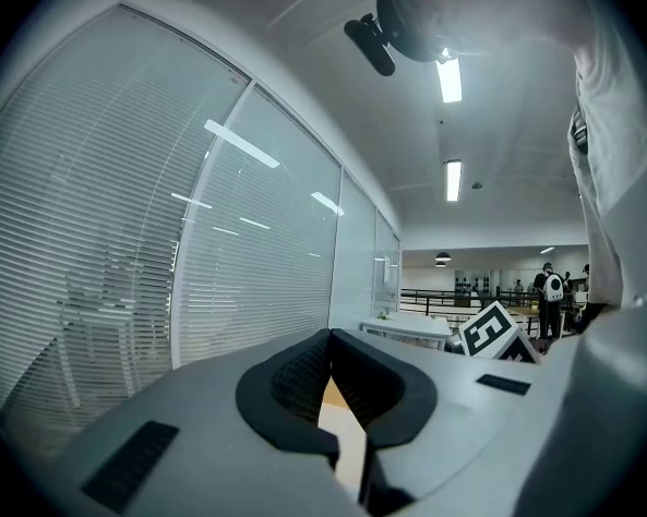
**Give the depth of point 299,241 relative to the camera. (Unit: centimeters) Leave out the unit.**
113.5

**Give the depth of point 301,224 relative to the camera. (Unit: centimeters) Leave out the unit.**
114.7

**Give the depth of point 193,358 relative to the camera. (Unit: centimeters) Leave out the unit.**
57.6

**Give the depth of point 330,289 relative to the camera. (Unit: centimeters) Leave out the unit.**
144.3

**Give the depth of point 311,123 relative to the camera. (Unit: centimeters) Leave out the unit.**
114.6

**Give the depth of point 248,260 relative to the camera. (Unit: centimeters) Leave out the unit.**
83.1

